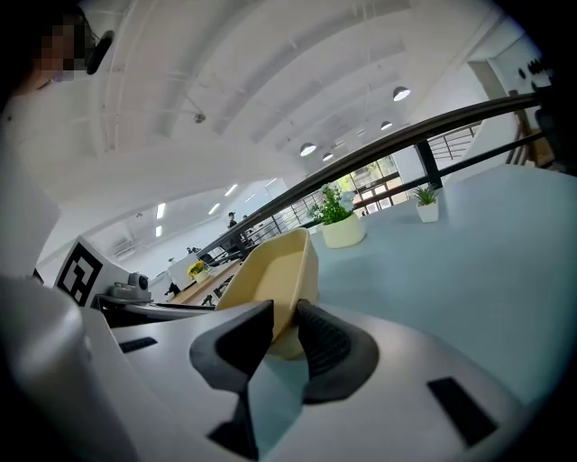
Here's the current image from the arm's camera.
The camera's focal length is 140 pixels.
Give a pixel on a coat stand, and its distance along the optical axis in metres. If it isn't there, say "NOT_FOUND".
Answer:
NOT_FOUND
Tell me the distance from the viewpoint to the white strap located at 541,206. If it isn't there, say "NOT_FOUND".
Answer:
NOT_FOUND
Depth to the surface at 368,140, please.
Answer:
4.47 meters
